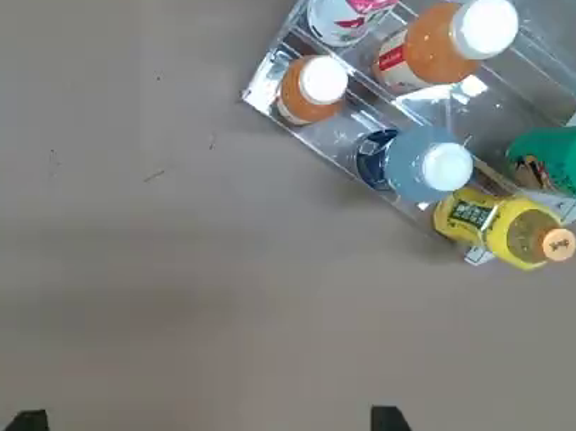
From the look of it, point (573, 99) is 60.3 centimeters from the camera.
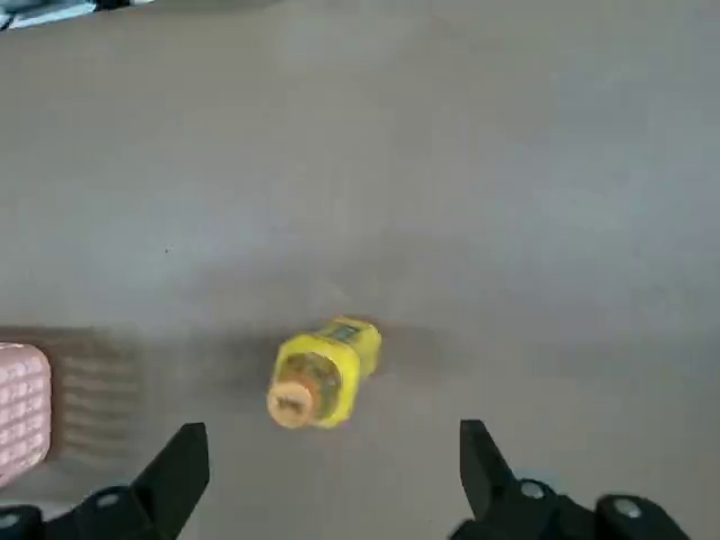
From the look of it, point (460, 376) is 45.9 centimeters from the camera.
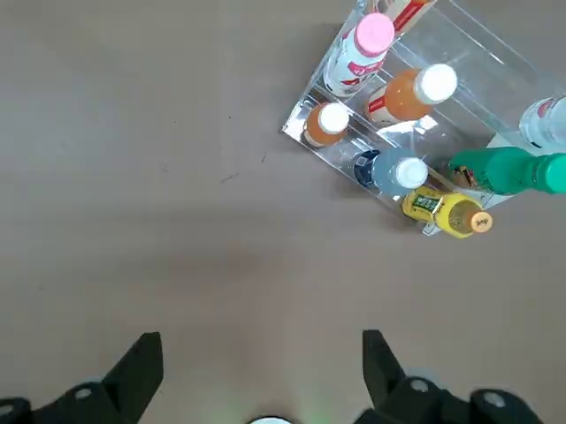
From the look of it, point (128, 300) is 69.7 centimeters from the camera.
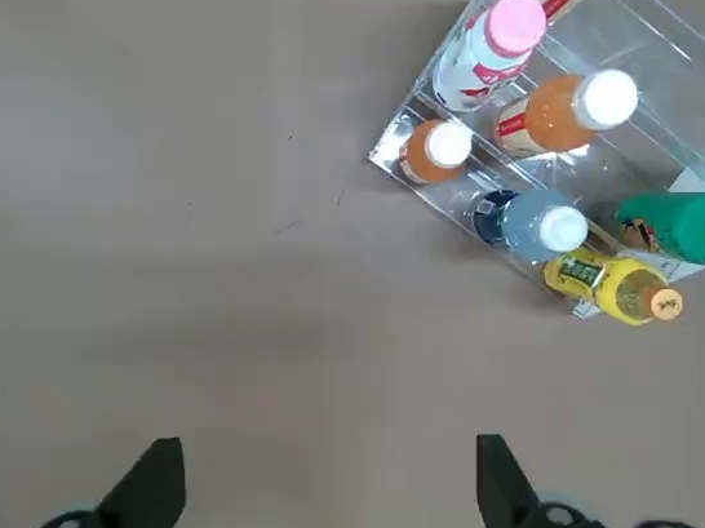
From the look of it, point (278, 204) is 64.8 centimeters from the camera.
